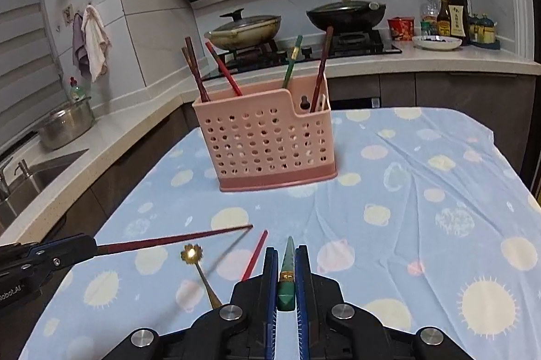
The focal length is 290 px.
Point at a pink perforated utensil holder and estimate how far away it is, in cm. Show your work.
Location: (263, 141)
Edge pixels: (206, 143), (331, 125)
Size in pixels = √((331 − 206)² + (143 − 125)²) = 126 px
Real size ≈ 17.7 cm
Distance = focal length × real size ÷ size in pixels = 290 × 17.7 ÷ 126 = 40.7 cm
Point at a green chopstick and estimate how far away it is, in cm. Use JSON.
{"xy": [297, 48], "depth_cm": 37.6}
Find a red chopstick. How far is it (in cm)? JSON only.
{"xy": [233, 85], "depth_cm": 40.1}
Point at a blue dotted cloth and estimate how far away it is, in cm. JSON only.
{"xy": [428, 231], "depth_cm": 29.8}
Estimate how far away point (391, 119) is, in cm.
54.3
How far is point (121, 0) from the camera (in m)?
0.735
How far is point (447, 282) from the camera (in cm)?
23.7
